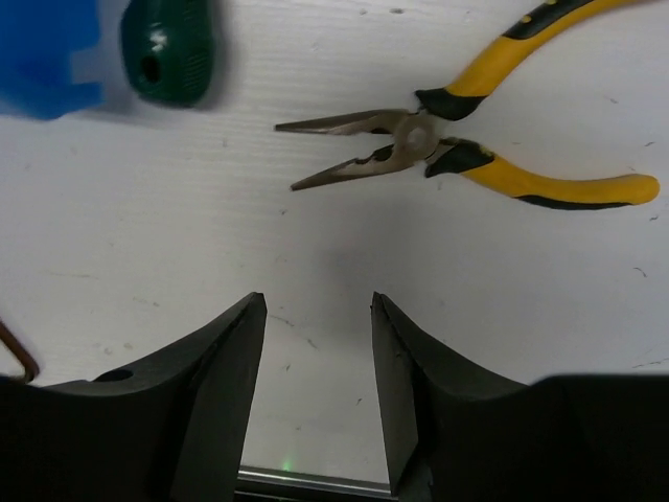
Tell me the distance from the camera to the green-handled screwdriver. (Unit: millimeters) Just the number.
138
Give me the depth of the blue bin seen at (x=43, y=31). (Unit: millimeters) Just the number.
135
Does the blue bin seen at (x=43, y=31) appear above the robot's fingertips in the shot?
yes
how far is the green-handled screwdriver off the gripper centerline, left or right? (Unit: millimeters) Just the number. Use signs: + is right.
-52
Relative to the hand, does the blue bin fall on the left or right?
left
